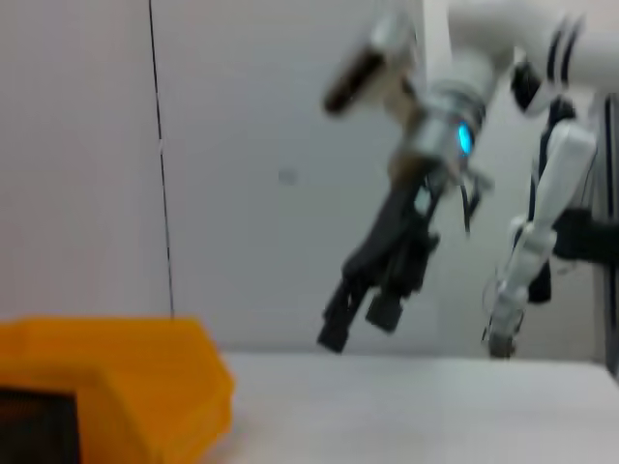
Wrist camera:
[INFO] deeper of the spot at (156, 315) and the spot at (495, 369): the spot at (156, 315)
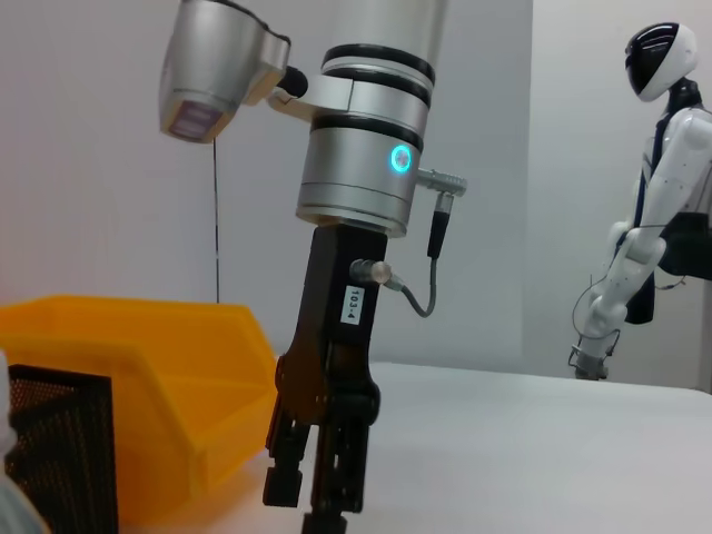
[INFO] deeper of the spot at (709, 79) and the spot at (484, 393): the spot at (709, 79)
